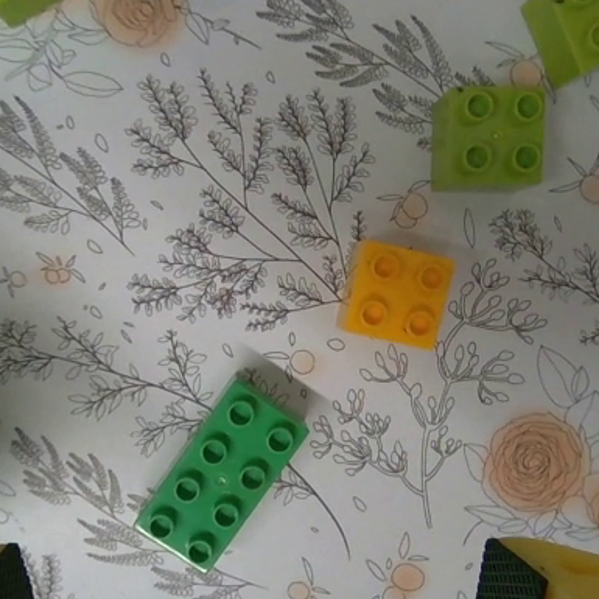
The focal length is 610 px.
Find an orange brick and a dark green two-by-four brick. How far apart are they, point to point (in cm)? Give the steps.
Orange brick: pixel (397, 293), depth ~ 20.4 cm
Dark green two-by-four brick: pixel (224, 472), depth ~ 21.0 cm
Difference across the image ~ 8.4 cm
Depth difference = 21.0 - 20.4 = 0.6 cm
Total distance = sqrt(difference across the image**2 + depth difference**2) = sqrt(8.4**2 + 0.6**2) = 8.4 cm
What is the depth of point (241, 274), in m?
0.222
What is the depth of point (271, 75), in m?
0.215
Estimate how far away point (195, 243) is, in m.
0.221
